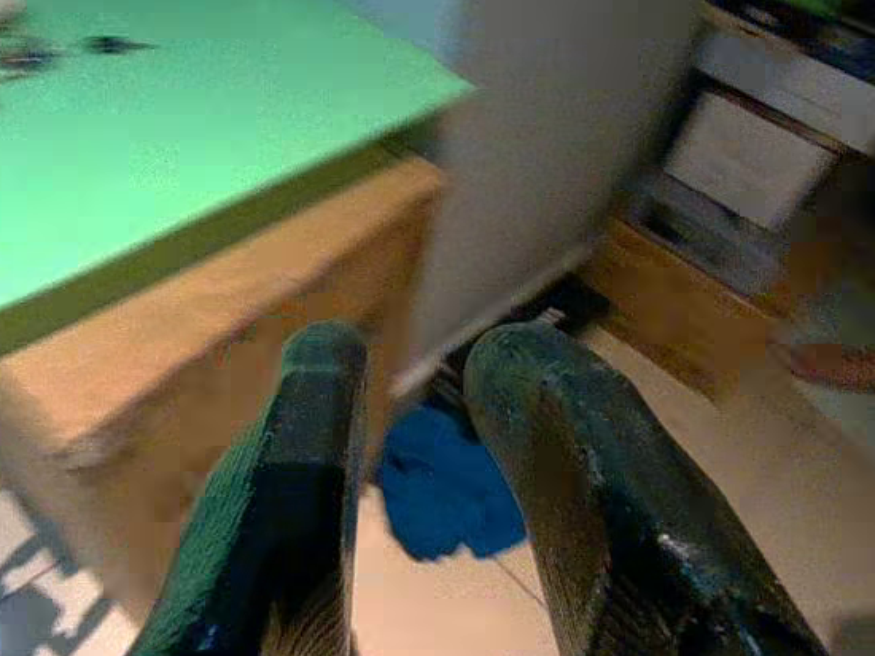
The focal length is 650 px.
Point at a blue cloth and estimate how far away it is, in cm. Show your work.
Location: (447, 486)
Endpoints: (404, 417), (473, 555)
Size in the image = sqrt((473 - 404)^2 + (555 - 417)^2) = 154 px
True size: about 19.4 cm
Depth = focal length * true size / size in the image = 650 * 19.4 / 154 = 81.9 cm
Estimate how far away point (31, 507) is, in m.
0.749
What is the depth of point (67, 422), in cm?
29.6
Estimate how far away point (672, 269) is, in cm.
89.2
